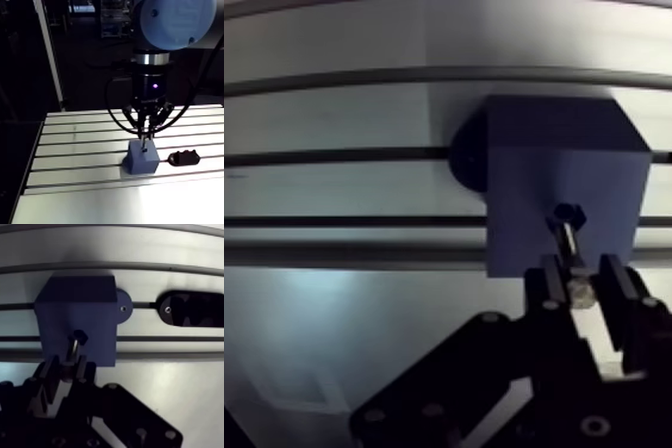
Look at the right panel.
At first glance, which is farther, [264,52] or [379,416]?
[264,52]

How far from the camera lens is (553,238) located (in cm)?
22.0

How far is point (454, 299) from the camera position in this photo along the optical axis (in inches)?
13.01

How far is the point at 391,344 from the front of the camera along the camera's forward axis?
364 mm

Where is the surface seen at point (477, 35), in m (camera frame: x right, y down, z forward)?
(0.014, -0.102, 0.232)

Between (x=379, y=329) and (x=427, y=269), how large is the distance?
0.076 metres

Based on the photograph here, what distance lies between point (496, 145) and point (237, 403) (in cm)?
43.3

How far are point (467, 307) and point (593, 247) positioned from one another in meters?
0.138

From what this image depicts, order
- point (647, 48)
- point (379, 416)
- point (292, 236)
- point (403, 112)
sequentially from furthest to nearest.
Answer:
1. point (292, 236)
2. point (403, 112)
3. point (647, 48)
4. point (379, 416)

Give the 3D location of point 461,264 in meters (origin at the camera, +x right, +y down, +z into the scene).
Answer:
(0.009, 0.028, 0.315)

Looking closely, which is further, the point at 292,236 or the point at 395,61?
the point at 292,236

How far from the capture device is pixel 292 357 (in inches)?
15.24

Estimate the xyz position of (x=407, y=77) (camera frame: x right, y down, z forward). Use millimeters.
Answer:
(-25, -84, 254)

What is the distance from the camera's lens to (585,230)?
8.48 inches

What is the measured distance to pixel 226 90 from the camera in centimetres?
26.3

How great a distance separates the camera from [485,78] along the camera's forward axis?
25.0 centimetres

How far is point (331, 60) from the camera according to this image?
0.244 metres

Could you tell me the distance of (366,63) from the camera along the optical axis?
9.62 inches

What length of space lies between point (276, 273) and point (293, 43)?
169mm

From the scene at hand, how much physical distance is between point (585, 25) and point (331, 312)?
271 mm

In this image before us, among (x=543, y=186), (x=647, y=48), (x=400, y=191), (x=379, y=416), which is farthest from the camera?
(x=400, y=191)

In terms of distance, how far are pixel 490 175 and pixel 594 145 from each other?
0.161 feet

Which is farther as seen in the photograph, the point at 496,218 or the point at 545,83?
the point at 545,83
